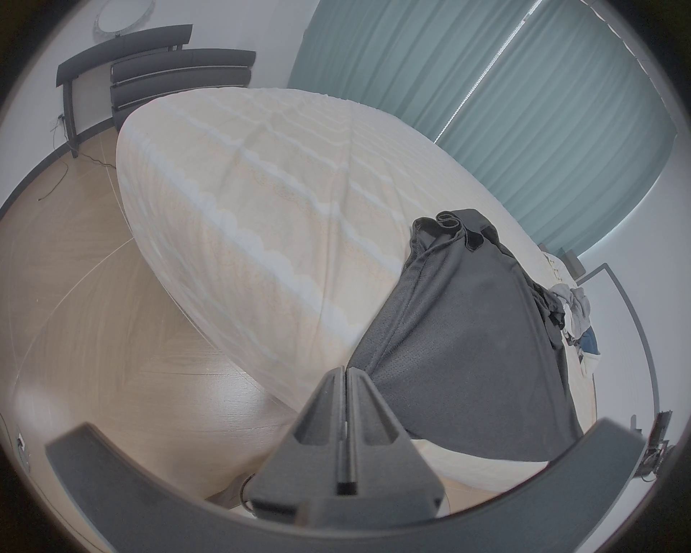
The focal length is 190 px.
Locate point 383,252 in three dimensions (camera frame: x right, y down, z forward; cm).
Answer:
(3.5, -2.1, 16.5)

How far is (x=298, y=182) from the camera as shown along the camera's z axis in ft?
0.551

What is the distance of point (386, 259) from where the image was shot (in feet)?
0.531

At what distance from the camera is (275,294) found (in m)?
0.117

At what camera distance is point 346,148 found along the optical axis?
254 mm

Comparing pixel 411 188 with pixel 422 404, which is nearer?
pixel 422 404

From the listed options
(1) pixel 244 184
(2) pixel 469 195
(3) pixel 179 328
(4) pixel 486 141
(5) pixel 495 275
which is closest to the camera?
(1) pixel 244 184

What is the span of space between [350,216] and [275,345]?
0.423ft

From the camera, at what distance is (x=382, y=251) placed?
0.541 feet

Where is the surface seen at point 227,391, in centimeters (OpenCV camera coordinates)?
(-28.4, 28.0, 36.2)

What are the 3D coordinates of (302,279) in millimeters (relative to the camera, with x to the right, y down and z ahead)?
(-28, 2, 122)

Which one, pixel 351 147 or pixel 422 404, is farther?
pixel 351 147

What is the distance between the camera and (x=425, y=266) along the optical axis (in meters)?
0.170

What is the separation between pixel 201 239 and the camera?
116mm

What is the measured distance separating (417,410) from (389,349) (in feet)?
0.170

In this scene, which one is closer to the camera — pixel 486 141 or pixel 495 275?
pixel 495 275

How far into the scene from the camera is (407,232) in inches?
7.88

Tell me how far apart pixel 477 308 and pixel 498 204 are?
1.120 m

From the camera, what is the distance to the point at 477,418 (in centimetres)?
11.6

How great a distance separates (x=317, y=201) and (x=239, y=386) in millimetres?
477

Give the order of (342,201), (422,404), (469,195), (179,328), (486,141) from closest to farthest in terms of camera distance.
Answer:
(422,404) < (342,201) < (179,328) < (469,195) < (486,141)

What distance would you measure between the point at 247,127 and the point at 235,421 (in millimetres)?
575

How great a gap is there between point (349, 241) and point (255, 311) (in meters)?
0.091
